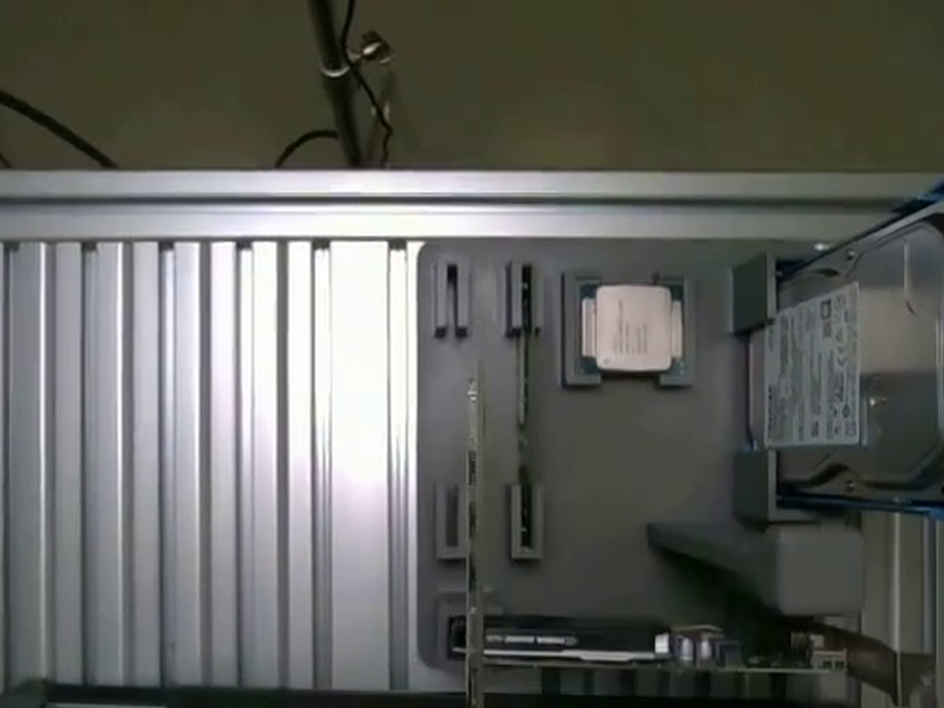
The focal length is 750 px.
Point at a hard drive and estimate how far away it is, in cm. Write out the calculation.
Pixel: (884, 363)
Edge pixels: (886, 225), (886, 505)
Span in the image = 505 − 225 = 280 px
True span ≈ 10.2 cm
Distance = focal length × true span ÷ span in the image = 750 × 10.2 ÷ 280 = 27.3 cm
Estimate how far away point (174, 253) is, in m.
0.386
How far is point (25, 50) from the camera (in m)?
1.231
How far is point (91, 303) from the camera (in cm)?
38.5
